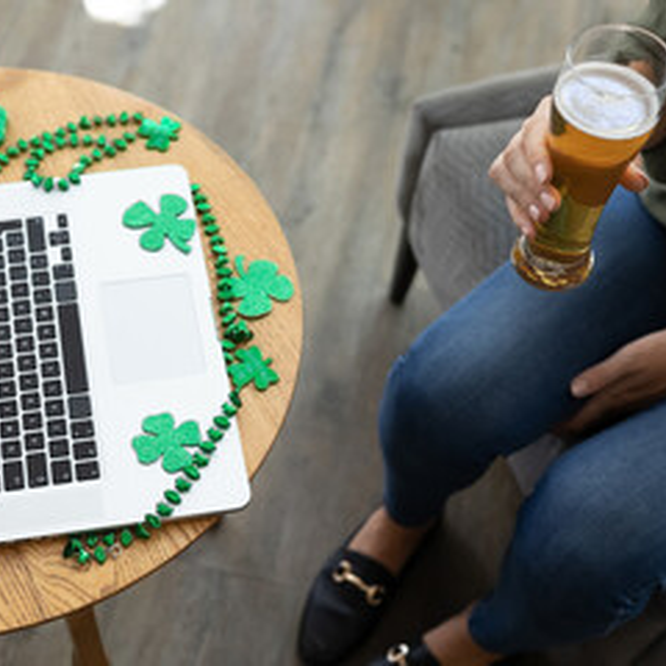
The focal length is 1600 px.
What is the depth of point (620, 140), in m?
1.113
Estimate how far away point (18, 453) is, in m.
1.224
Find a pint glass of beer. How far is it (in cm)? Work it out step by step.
Location: (595, 142)
Endpoints: (542, 287), (634, 29)
Apparent size = √((634 - 542)² + (287 - 29)²) = 274 px
Physical size ≈ 19.7 cm
Depth = focal length · physical size / apparent size = 1600 · 19.7 / 274 = 115.0 cm
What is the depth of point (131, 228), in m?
1.331
